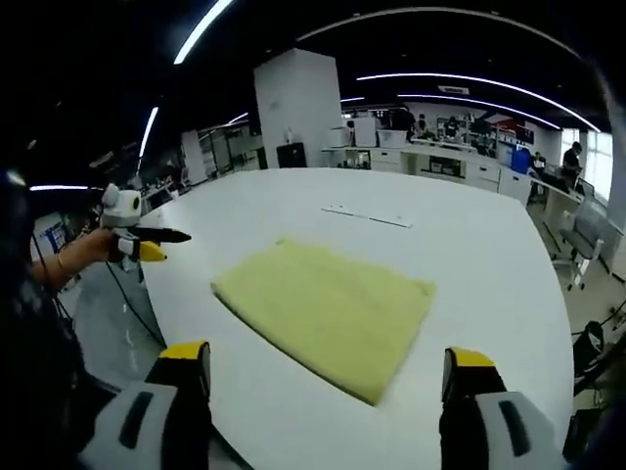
distance from camera to the point at 394,148? Don't use digits.
Answer:
Seven feet
Which is nearest the camera out of the point at 159,288 and the point at 290,160?
Answer:
The point at 159,288
In terms of depth, which comes first from the camera: the white pillar at 298,108 or the point at 164,194?
Answer:
The white pillar at 298,108
I'm trying to figure out how much farther back the point at 368,185 is than the point at 211,324. Any idea? Don't use digits.
Answer:
Two feet
